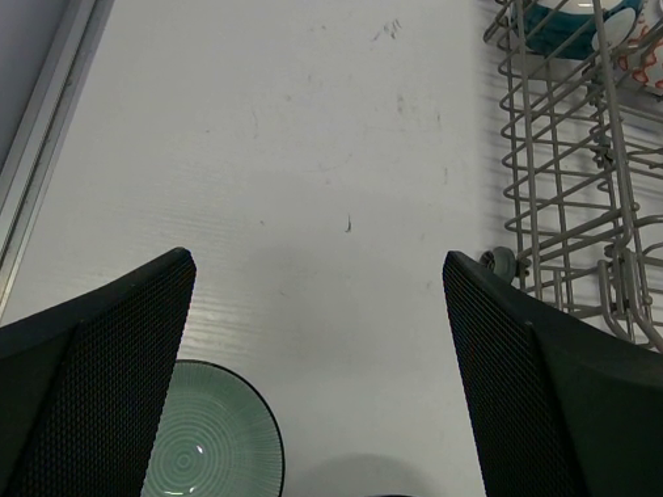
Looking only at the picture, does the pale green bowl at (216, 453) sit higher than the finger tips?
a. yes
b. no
b
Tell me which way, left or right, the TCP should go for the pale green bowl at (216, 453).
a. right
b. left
b
